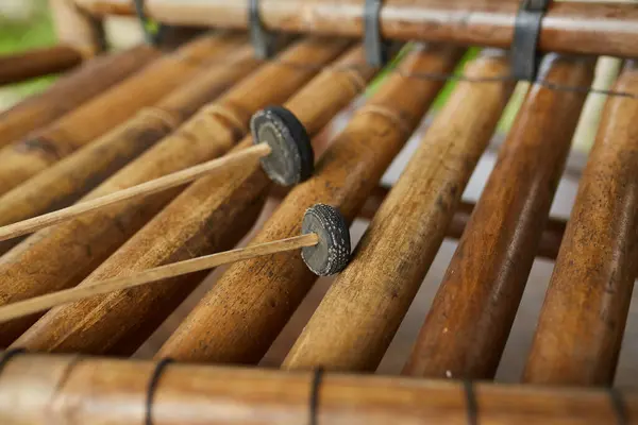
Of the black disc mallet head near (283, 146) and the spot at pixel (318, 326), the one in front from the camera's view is the spot at pixel (318, 326).
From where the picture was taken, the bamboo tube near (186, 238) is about 25.3 in away.
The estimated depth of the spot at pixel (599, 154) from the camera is 25.9 in.
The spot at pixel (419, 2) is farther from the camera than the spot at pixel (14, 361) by 10.0 in.
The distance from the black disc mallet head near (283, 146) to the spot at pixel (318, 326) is 6.0 in.
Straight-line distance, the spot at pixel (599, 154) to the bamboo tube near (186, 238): 11.1 in.
